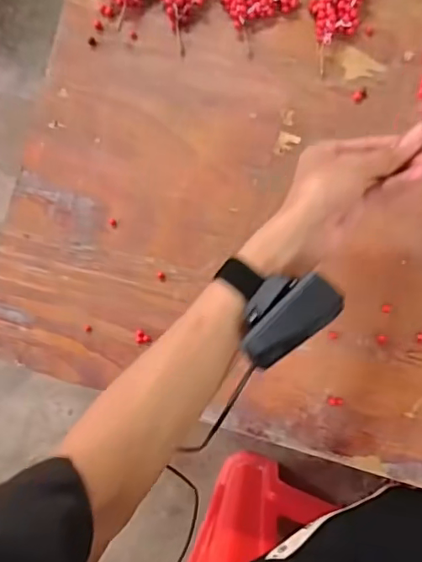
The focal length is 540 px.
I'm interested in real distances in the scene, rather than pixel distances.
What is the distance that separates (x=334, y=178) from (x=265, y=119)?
0.187 metres

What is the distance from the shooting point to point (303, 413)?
0.510 metres

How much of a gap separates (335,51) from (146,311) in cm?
31.1

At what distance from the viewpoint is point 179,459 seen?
1.006 metres

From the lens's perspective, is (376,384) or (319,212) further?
(376,384)

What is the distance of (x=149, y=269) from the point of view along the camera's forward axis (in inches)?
21.60

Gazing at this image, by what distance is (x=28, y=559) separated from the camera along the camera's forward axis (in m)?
0.227

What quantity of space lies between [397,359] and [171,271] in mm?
233

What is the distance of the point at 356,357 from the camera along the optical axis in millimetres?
510

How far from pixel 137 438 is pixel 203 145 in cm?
32.7

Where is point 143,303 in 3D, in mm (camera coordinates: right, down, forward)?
(-67, 24, 543)

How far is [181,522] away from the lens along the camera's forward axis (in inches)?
38.37

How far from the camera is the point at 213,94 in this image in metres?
0.568

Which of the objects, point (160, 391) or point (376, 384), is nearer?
point (160, 391)

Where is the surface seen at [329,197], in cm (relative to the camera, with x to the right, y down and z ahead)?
(8.3, -5.7, 39.2)

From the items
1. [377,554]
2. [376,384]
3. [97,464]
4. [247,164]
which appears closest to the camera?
[97,464]

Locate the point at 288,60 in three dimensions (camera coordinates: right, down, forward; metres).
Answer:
(0.076, -0.212, 0.565)

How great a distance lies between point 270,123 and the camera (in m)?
0.556

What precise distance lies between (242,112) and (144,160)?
4.23 inches

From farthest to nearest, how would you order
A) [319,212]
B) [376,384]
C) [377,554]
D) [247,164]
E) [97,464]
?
[247,164] → [376,384] → [377,554] → [319,212] → [97,464]

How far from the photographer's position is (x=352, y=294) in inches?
20.50

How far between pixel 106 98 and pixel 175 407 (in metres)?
0.369
